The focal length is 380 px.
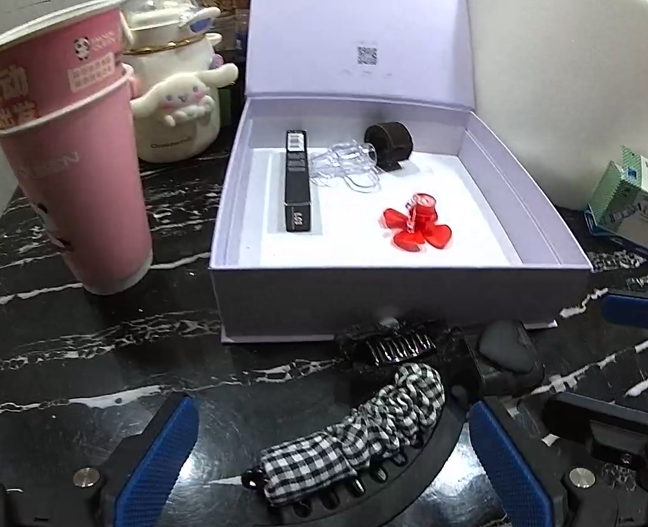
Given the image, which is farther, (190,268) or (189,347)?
(190,268)

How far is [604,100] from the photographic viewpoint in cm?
25.9

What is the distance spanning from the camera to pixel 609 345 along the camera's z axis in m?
0.223

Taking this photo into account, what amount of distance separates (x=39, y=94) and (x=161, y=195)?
0.190 metres

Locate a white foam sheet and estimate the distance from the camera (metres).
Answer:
(582, 70), 0.256 metres

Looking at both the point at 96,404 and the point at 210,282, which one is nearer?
the point at 96,404

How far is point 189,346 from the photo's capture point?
20.8cm

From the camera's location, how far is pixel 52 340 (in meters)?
0.200

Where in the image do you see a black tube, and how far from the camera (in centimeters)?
(298, 179), 28.1 centimeters

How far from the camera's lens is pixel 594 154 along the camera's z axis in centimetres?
29.7

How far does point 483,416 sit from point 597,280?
0.260 metres

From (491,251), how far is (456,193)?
0.248 feet

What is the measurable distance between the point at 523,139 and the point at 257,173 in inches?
10.08

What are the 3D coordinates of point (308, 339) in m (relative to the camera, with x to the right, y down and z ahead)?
(-0.009, 0.043, 0.215)

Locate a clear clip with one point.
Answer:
(345,166)

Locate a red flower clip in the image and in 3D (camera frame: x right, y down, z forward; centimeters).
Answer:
(420,229), at (7.1, -2.6, 27.6)

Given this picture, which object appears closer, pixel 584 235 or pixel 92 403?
pixel 92 403

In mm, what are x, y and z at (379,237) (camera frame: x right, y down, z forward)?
(40, -19, 279)

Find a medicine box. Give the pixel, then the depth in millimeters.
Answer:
[644,207], 271 millimeters

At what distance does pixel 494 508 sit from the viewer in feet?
0.488

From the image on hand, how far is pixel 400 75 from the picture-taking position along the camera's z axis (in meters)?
0.334

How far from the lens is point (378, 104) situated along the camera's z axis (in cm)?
34.0

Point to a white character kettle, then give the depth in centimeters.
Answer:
[177, 76], 27.3 centimeters
